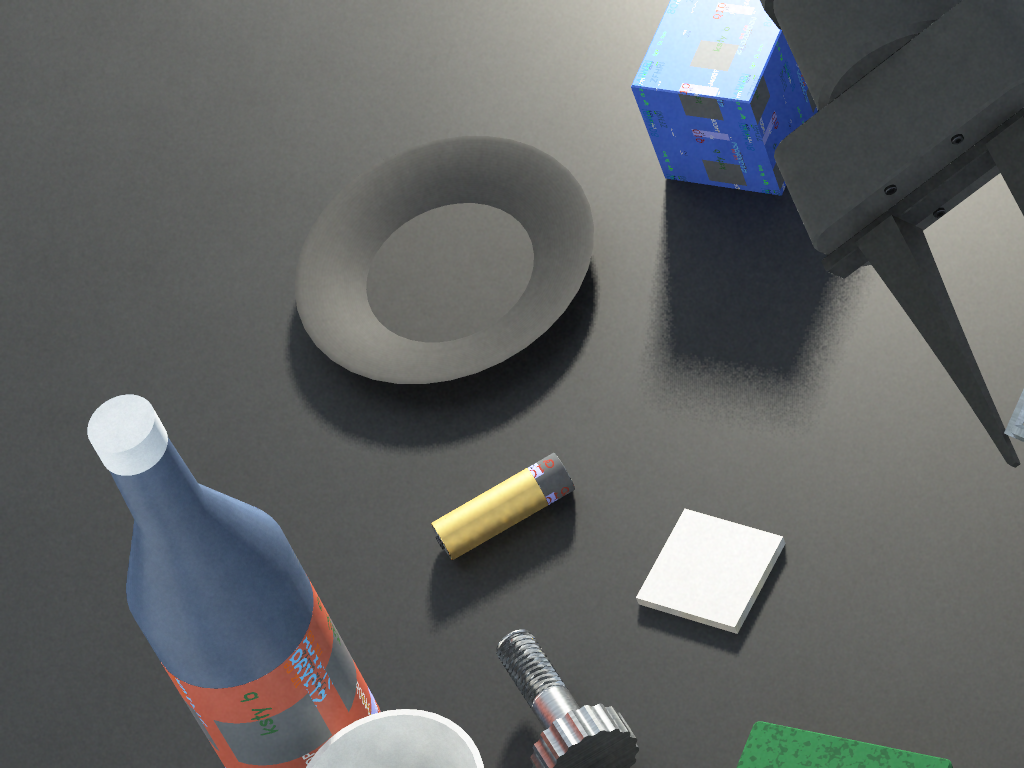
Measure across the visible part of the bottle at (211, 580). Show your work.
Physical span: about 7.4 cm
Endpoints: (137, 622), (286, 539)
Span in pixels = sqrt((286 - 137)^2 + (622 - 539)^2) = 171 px
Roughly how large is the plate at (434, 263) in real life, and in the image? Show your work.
Physical span: about 15.8 cm
Endpoints: (302, 321), (585, 198)
Span in pixels = sqrt((585 - 302)^2 + (321 - 198)^2) = 309 px
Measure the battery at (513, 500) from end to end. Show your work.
Physical span: about 7.1 cm
Endpoints: (439, 543), (566, 470)
Span in pixels = sqrt((566 - 439)^2 + (543 - 470)^2) = 146 px
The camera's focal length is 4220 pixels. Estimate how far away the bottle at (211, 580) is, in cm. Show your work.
Depth = focal length * physical span / span in pixels = 4220 * 7.4 / 171 = 182.6 cm
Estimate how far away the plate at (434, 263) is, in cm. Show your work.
Depth = focal length * physical span / span in pixels = 4220 * 15.8 / 309 = 215.8 cm
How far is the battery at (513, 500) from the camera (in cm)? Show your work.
Depth = focal length * physical span / span in pixels = 4220 * 7.1 / 146 = 205.2 cm
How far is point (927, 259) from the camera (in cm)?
164.1
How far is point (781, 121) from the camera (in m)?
2.133
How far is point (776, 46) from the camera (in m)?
2.111
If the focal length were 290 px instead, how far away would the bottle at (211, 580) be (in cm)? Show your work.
Depth = focal length * physical span / span in pixels = 290 * 7.4 / 171 = 12.5 cm
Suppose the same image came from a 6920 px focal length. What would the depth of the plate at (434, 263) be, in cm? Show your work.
Depth = focal length * physical span / span in pixels = 6920 * 15.8 / 309 = 353.8 cm
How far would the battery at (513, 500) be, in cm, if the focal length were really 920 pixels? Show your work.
Depth = focal length * physical span / span in pixels = 920 * 7.1 / 146 = 44.7 cm
